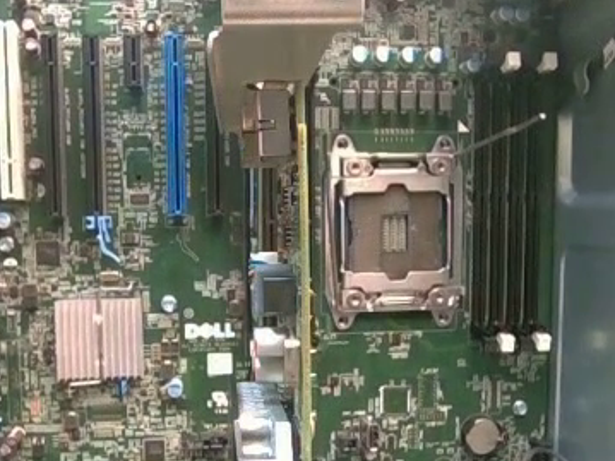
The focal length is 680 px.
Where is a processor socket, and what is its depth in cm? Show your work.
Position in the image: (394, 232)
Edge pixels: (393, 155), (393, 311)
Size in pixels = 311 − 155 = 156 px
Physical size ≈ 8.3 cm
Depth = focal length × physical size ÷ size in pixels = 680 × 8.3 ÷ 156 = 36.2 cm
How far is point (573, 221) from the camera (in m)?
0.356
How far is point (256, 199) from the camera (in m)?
0.349
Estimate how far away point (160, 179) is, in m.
0.349
